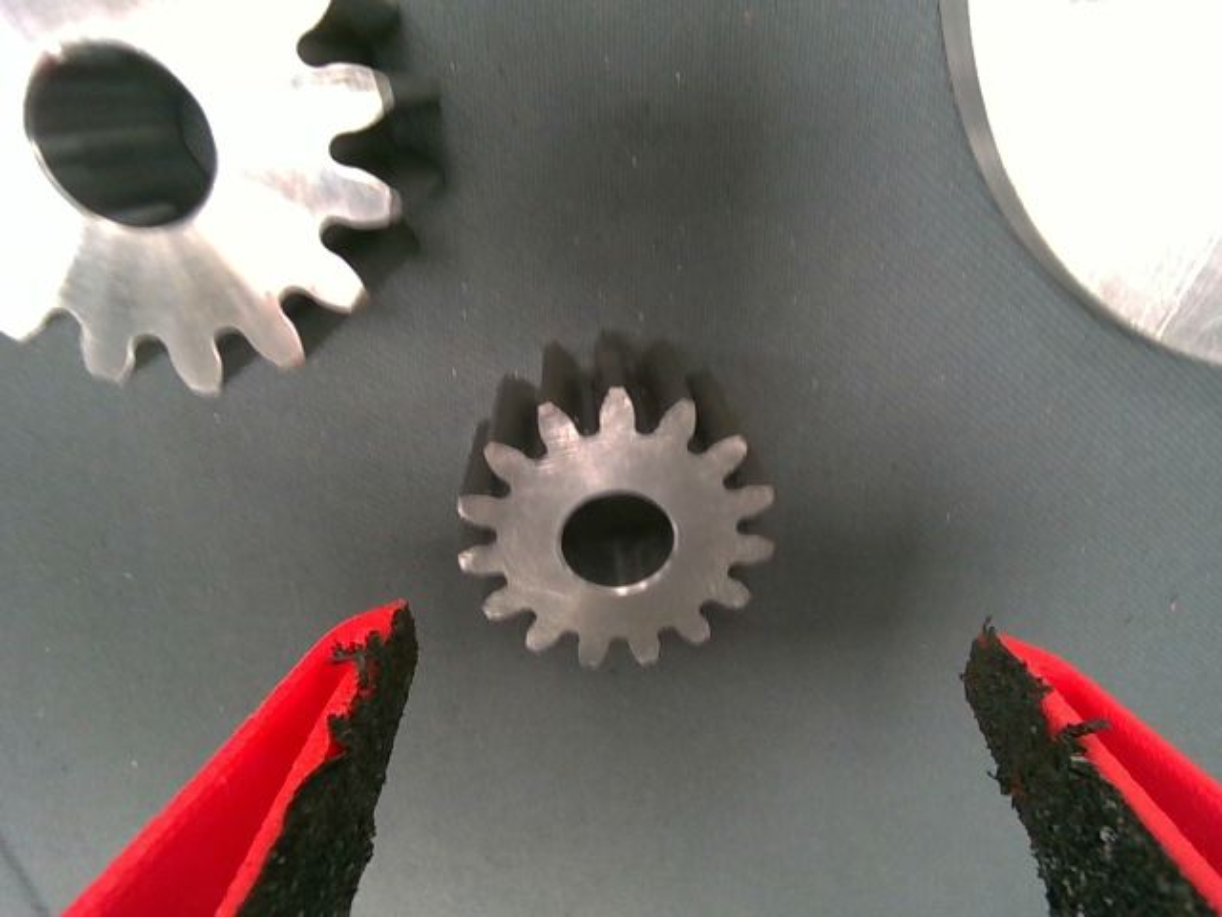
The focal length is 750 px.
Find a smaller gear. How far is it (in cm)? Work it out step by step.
Location: (604, 449)
Edges: (459, 502), (772, 502)
Size in pixels = 772 - 459 = 313 px
Real size: about 4.1 cm
Depth = focal length * real size / size in pixels = 750 * 4.1 / 313 = 9.8 cm
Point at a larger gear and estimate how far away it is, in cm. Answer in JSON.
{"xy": [188, 262], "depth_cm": 7.5}
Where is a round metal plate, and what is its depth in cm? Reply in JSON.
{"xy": [1089, 96], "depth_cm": 9.5}
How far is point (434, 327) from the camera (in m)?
0.111
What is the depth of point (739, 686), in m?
0.147
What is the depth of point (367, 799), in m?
0.081
